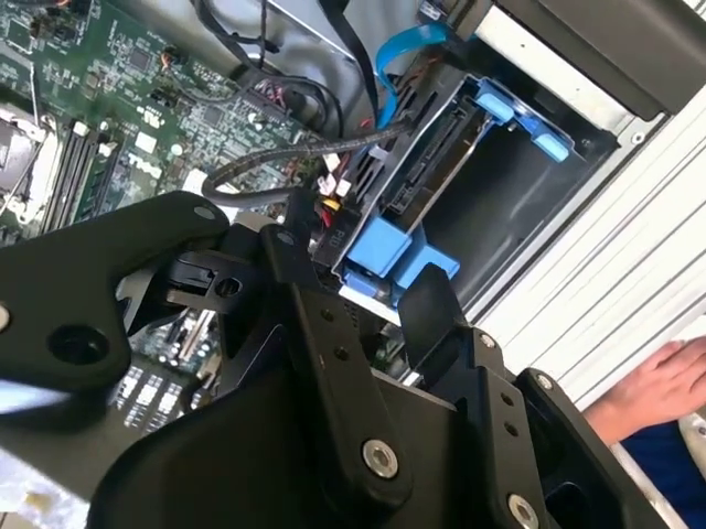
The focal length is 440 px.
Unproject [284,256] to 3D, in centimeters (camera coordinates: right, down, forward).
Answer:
(-1.6, -0.2, 10.7)

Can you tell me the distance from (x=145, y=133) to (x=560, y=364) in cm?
43.8

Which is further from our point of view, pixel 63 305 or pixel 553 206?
pixel 553 206

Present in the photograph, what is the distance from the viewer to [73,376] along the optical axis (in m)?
0.06

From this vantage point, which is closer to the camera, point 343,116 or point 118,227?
point 118,227

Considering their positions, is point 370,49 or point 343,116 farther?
point 343,116

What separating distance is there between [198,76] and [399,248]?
20.3cm

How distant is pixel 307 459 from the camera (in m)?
0.07

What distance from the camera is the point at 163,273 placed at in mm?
97

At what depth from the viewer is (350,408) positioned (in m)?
0.07

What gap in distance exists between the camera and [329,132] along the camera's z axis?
32.7 cm

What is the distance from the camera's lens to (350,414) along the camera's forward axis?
70 mm

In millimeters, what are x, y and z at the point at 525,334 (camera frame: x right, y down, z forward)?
(171, 71, 429)

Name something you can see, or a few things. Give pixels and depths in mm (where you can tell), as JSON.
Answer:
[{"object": "disk", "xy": [425, 165], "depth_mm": 199}, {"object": "blue flat wire", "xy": [404, 40]}, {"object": "black braided wire", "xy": [261, 157]}]

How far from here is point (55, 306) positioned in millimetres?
66

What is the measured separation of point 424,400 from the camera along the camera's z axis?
3.61 inches

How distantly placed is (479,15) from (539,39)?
0.03 metres

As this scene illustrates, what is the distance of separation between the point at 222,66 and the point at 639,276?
392 millimetres
